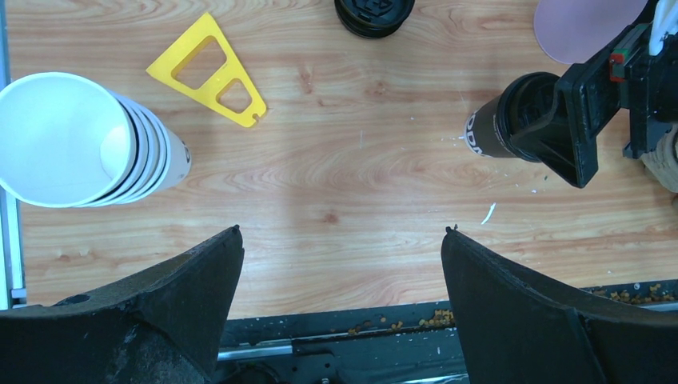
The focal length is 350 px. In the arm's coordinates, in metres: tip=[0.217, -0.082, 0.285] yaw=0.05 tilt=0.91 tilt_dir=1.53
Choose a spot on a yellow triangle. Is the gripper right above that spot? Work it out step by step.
Yellow triangle: pixel (203, 32)
Where the gripper would land: (314, 213)
Error right in the picture ≈ -0.129 m
Error up in the picture ≈ 0.204 m
Picture right, in the arm's axes = (cos(yaw), sin(yaw)) = (cos(0.05), sin(0.05)) = (0.999, 0.050)
Picture up, in the arm's axes = (-sin(yaw), cos(yaw)) = (-0.050, 0.999)
Move = error right × picture right + error up × picture up = -0.129 × (0.999, 0.050) + 0.204 × (-0.050, 0.999) = (-0.139, 0.197) m
Target = tip + move = (0.217, -0.082) + (-0.139, 0.197) = (0.078, 0.115) m
Length of the move = √((-0.139)² + 0.197²) = 0.241 m
Lined up (within 0.02 m)? 0.241 ≥ 0.02, so no
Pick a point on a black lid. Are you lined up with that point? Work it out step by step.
Black lid: pixel (372, 18)
Where the gripper would land: (314, 213)
Error right in the picture ≈ 0.060 m
Error up in the picture ≈ 0.222 m
Picture right, in the arm's axes = (cos(yaw), sin(yaw)) = (cos(0.05), sin(0.05)) = (0.999, 0.050)
Picture up, in the arm's axes = (-sin(yaw), cos(yaw)) = (-0.050, 0.999)
Move = error right × picture right + error up × picture up = 0.060 × (0.999, 0.050) + 0.222 × (-0.050, 0.999) = (0.049, 0.225) m
Target = tip + move = (0.217, -0.082) + (0.049, 0.225) = (0.266, 0.143) m
Length of the move = √(0.049² + 0.225²) = 0.230 m
Lined up (within 0.02 m)? 0.230 ≥ 0.02, so no
